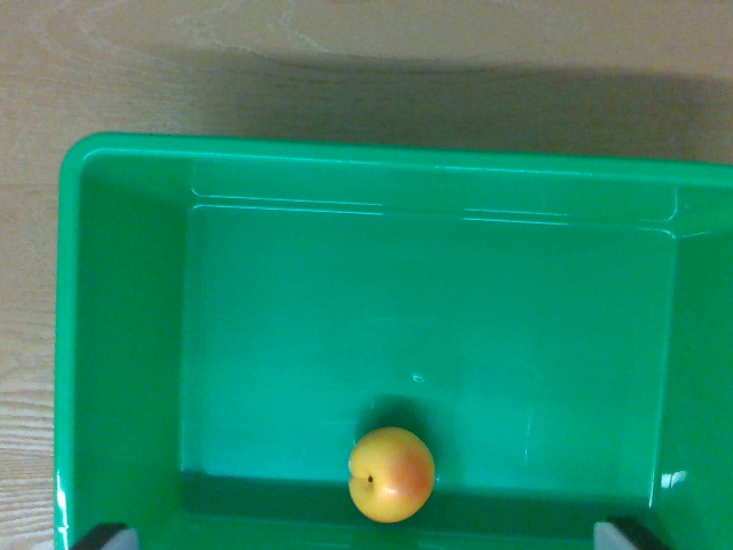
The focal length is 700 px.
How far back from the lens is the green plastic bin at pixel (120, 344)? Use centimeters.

~42.9 cm.

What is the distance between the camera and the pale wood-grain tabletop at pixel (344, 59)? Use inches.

~19.3 in.

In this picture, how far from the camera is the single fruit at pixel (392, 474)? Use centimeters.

~46.0 cm.

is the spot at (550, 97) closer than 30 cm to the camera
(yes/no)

No.

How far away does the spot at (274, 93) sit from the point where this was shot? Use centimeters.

~49.4 cm.

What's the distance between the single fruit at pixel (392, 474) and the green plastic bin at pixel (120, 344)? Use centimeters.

~19.1 cm.

